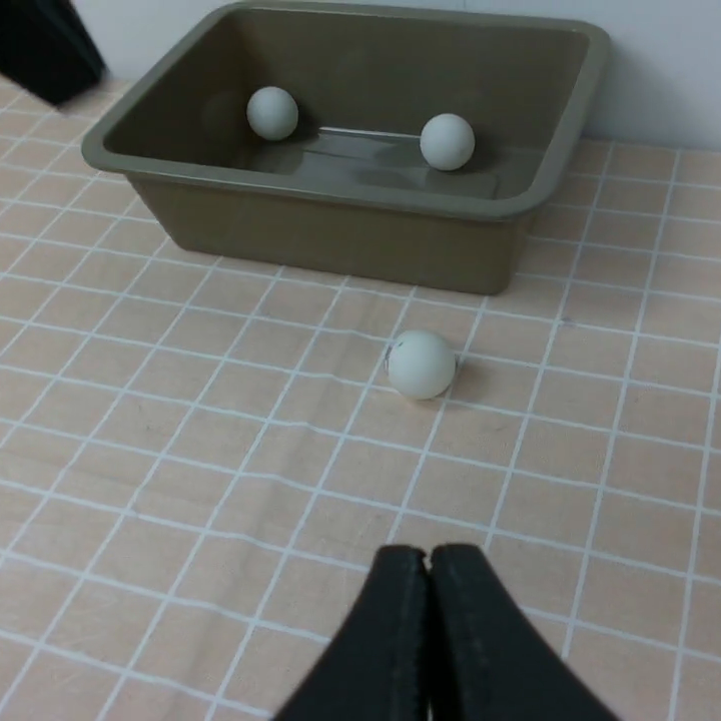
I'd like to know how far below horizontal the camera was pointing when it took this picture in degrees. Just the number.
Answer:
44
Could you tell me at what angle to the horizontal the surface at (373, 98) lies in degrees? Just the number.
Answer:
85
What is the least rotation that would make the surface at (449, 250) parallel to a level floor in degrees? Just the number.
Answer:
74
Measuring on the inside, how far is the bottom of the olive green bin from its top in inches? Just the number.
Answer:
3.5
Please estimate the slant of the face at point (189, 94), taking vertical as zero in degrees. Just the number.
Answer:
13
